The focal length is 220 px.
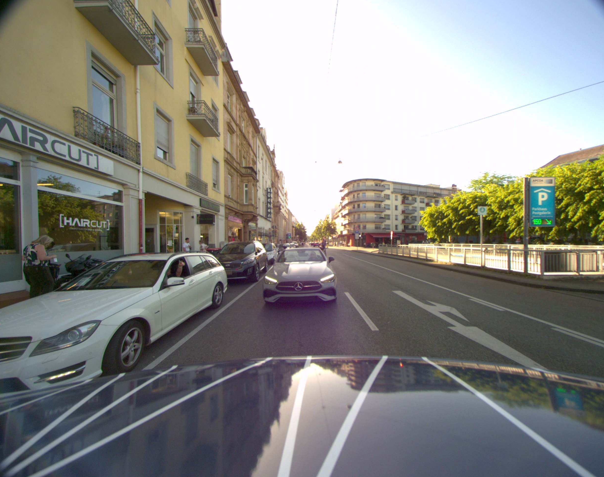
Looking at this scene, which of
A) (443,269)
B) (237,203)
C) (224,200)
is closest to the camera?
(443,269)

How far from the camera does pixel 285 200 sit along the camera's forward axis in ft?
222

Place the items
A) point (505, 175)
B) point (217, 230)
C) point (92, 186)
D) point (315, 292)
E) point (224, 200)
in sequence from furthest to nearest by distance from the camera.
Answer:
point (505, 175) → point (224, 200) → point (217, 230) → point (92, 186) → point (315, 292)

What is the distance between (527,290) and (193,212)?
51.6 ft

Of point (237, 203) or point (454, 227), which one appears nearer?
point (237, 203)

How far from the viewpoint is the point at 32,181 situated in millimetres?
5768

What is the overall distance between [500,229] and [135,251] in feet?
100

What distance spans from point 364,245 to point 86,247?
54.7m

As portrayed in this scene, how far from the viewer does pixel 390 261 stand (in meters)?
18.1

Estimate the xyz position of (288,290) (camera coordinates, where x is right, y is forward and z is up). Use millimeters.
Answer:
(-304, 5140, -1214)

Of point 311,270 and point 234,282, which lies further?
point 234,282

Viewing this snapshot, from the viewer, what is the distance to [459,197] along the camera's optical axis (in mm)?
27670

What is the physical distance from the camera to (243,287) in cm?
870

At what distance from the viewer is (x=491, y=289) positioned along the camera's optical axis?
301 inches

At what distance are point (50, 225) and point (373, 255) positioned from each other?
132ft

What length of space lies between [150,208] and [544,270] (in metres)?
17.9

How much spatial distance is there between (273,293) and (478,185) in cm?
4754

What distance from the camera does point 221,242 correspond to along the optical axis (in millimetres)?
17416

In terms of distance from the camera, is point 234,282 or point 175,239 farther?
point 175,239

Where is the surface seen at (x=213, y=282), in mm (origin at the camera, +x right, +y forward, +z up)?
(-2107, 5448, -1067)

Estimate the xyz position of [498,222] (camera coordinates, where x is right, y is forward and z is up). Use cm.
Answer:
(2059, 2272, 163)

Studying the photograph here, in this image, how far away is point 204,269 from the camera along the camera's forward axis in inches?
207

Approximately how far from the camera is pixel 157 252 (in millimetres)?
12491
